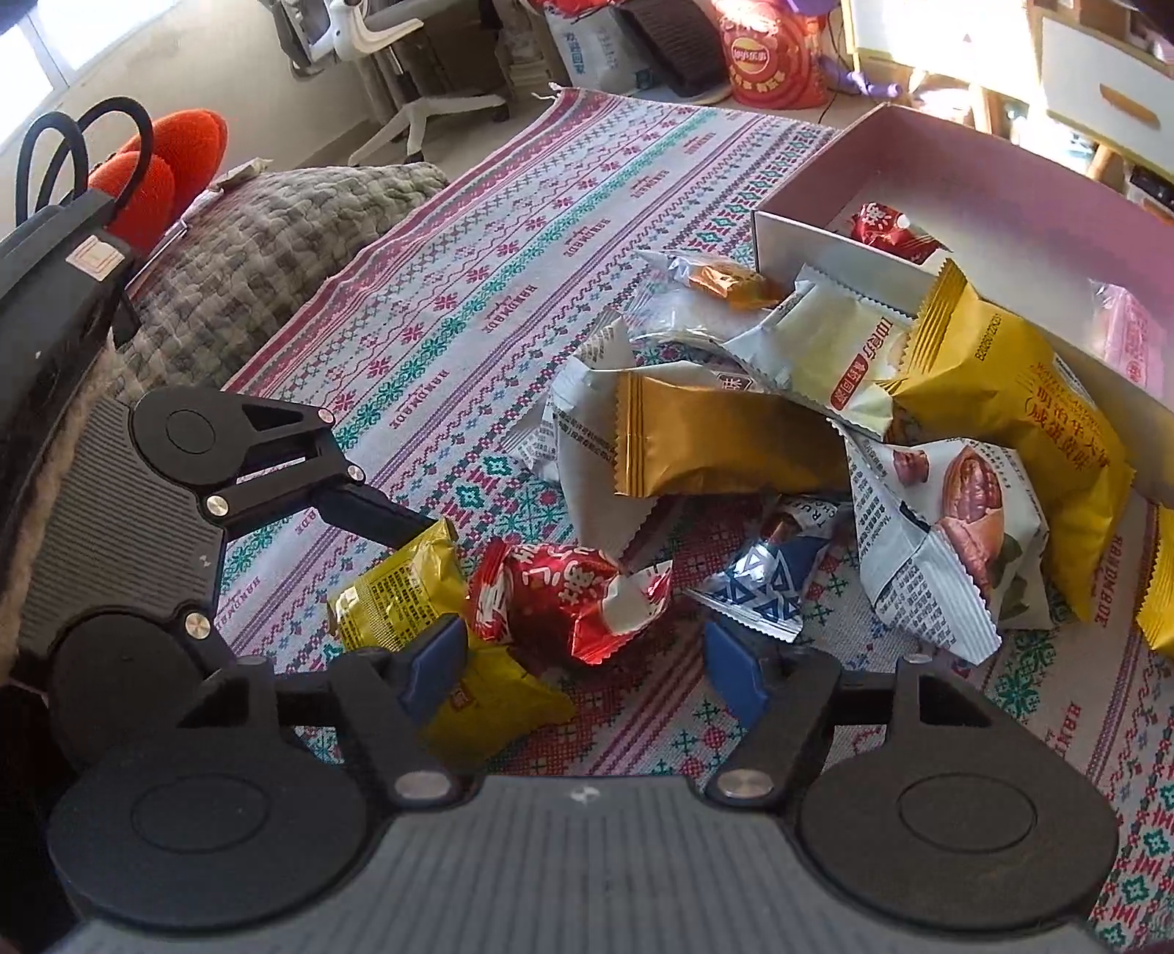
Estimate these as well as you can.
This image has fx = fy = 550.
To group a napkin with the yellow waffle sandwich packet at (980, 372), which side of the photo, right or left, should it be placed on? right
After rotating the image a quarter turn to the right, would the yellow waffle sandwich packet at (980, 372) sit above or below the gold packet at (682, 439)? below
